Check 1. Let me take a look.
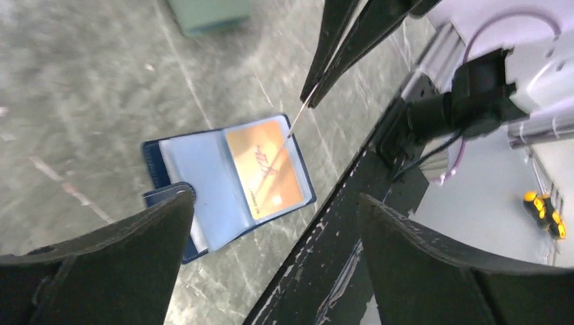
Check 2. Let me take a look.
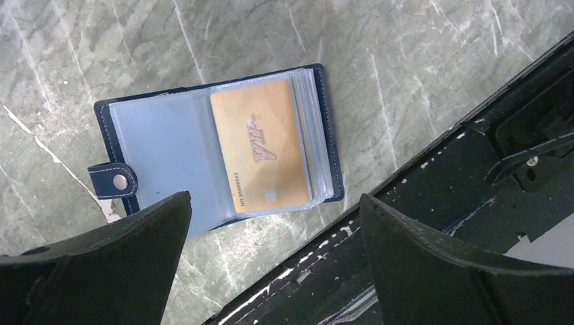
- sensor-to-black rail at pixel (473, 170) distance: 242 millimetres
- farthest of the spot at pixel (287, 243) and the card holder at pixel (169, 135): the spot at pixel (287, 243)
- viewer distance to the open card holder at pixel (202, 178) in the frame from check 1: 240 millimetres
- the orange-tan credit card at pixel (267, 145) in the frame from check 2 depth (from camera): 199 millimetres
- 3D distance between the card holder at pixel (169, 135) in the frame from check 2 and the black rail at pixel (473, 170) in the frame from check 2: 240 millimetres
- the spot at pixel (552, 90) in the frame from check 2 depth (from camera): 228 millimetres
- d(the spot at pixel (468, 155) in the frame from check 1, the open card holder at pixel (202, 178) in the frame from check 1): 494 millimetres
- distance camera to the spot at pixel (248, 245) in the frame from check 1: 285 millimetres
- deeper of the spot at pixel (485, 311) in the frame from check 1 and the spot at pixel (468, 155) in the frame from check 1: the spot at pixel (468, 155) in the frame from check 1
